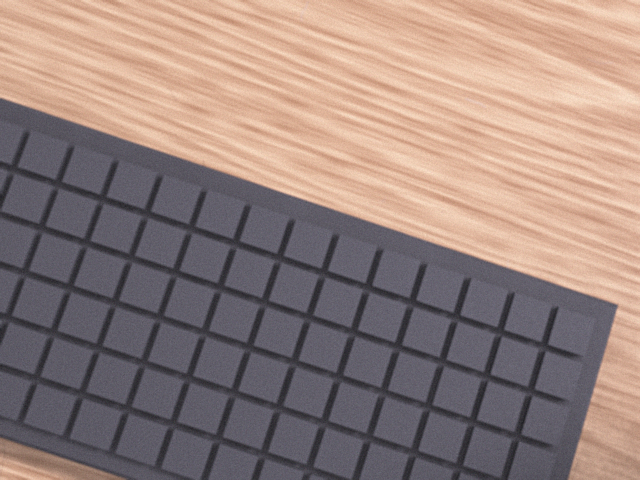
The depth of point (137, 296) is 30 centimetres.
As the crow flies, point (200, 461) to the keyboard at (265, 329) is 6 centimetres.
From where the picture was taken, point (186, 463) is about 29 centimetres away.
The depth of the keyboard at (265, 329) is 30 centimetres.
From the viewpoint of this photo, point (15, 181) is 30 centimetres away.
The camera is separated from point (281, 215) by 30 centimetres.
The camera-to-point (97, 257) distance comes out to 30 centimetres.
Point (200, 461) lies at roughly 29 centimetres from the camera.
